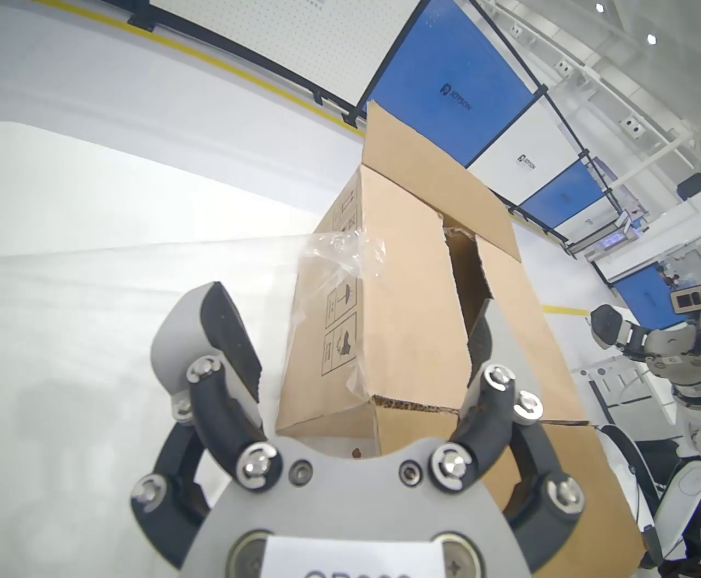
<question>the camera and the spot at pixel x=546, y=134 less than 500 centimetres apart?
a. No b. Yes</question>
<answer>b.</answer>
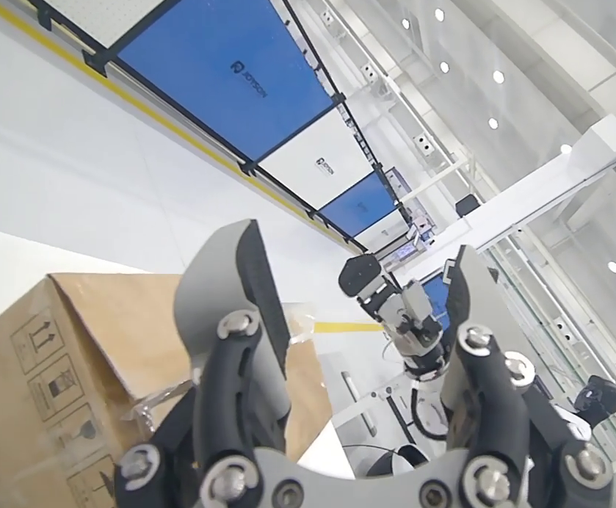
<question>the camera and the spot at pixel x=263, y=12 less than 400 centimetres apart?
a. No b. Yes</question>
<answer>b.</answer>
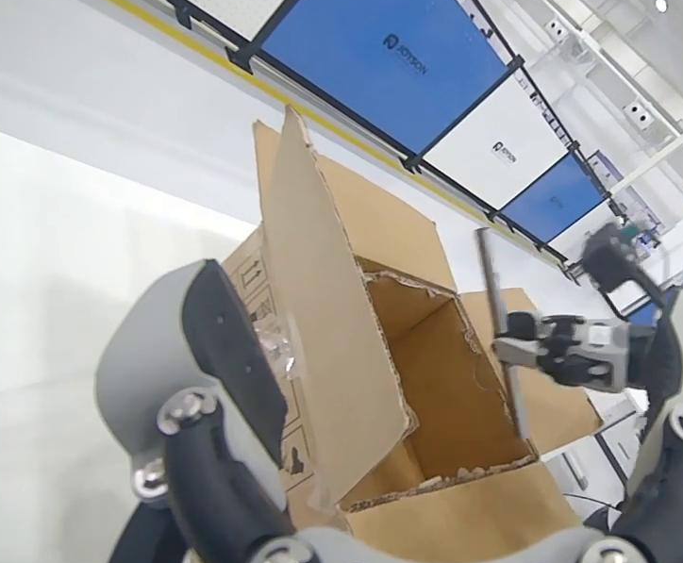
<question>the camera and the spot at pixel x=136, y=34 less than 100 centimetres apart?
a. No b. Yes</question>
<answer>a.</answer>
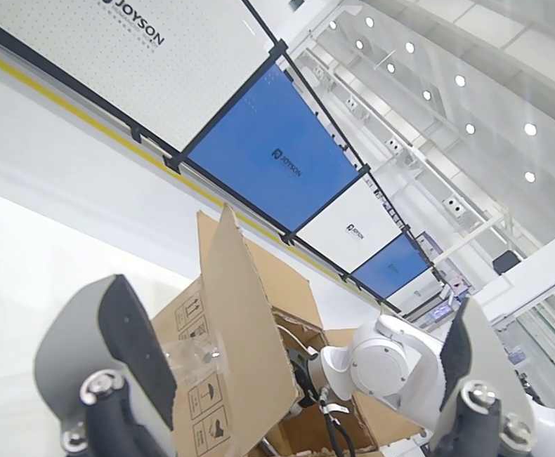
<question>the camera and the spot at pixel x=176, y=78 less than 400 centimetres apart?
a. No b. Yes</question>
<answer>b.</answer>
